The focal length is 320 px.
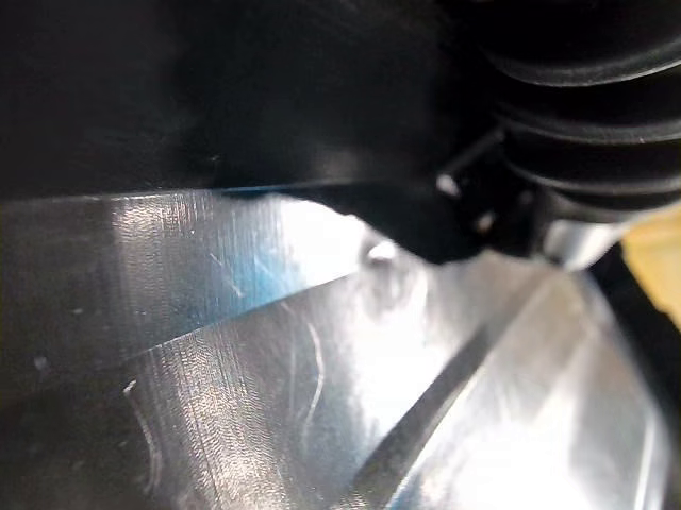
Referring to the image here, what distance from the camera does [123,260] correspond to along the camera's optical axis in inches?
1.94

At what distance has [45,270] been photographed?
0.04m

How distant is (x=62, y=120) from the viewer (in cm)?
4.3

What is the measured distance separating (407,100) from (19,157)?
0.07 m

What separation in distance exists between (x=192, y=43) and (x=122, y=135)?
0.02 m

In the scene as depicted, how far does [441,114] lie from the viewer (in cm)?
7.5

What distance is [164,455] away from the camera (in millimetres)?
52

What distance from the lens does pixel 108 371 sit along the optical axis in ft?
0.15

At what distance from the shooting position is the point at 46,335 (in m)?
0.04

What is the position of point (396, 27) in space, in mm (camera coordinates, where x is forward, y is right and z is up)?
(63, 9, 47)

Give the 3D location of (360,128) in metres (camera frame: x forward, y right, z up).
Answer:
(0.072, 0.002, 0.031)

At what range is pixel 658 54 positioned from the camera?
42mm

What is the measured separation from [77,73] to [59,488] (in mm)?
56

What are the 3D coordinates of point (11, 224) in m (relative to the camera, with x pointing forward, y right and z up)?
(0.042, -0.045, 0.005)

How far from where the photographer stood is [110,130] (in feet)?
0.16

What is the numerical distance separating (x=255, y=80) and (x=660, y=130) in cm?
5.8

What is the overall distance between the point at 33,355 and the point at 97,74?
4.0 cm
